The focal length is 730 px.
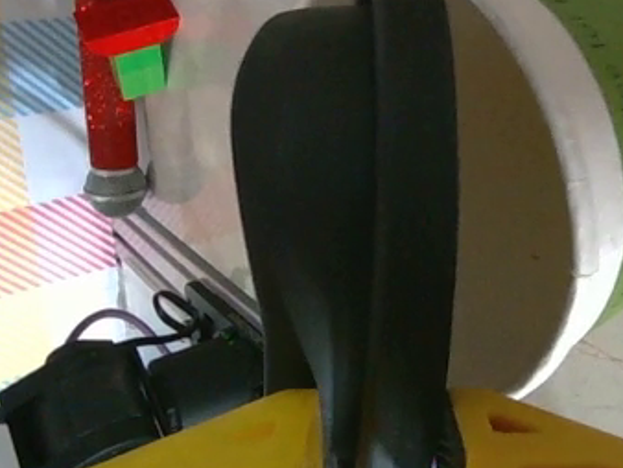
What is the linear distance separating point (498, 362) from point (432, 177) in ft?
0.172

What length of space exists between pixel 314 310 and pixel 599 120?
0.050 meters

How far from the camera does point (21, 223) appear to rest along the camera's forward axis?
72.2cm

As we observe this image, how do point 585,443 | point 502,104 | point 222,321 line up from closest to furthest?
1. point 585,443
2. point 502,104
3. point 222,321

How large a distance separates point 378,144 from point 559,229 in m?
0.036

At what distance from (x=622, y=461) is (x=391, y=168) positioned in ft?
0.121

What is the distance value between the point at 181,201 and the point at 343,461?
0.498 metres

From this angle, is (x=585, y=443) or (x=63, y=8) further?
(x=63, y=8)

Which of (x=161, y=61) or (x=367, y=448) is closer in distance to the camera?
(x=367, y=448)

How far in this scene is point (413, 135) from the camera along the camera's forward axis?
0.258ft

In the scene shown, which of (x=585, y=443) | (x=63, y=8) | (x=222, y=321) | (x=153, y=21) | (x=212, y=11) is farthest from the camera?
(x=63, y=8)

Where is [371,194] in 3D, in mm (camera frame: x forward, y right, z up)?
(83, 7, 5)

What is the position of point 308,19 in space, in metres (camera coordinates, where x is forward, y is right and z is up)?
(0.093, 0.000, 0.028)

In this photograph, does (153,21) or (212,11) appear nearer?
(212,11)

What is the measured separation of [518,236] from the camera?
0.352 feet

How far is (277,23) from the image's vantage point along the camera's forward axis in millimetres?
95

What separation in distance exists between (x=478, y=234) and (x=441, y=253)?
38 millimetres

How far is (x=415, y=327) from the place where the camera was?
8.0 centimetres

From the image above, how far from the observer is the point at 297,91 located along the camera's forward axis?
0.086 m

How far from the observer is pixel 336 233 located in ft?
0.277

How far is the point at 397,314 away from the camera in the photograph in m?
0.080

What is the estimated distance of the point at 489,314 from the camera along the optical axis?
0.389 feet

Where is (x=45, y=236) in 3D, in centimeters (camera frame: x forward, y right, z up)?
(73.8, -26.1, -0.1)
